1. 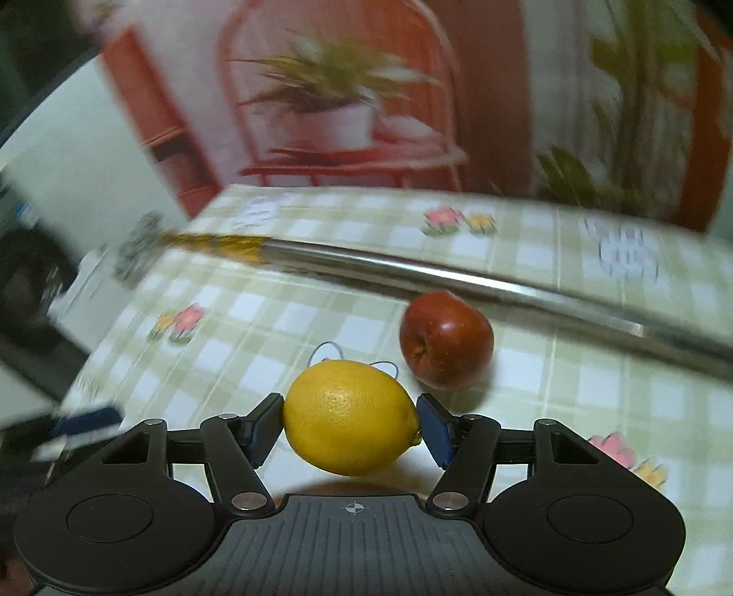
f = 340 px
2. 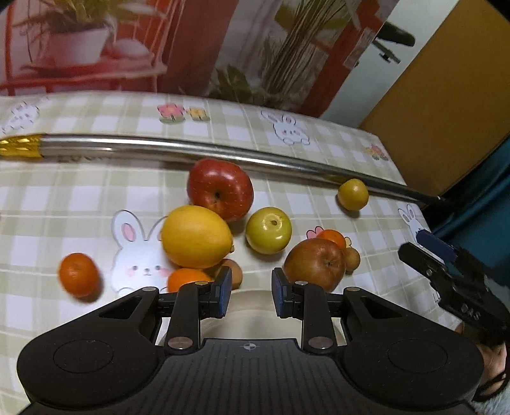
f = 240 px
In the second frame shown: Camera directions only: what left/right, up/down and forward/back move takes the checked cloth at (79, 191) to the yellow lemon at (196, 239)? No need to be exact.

139 mm right, 45 mm down, 23 mm back

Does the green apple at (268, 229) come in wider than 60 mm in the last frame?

nope

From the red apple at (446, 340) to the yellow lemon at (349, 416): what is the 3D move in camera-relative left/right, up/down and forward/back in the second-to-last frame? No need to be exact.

57 mm left, 23 mm down, 80 mm back

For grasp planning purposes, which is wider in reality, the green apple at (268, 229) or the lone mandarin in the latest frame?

the green apple

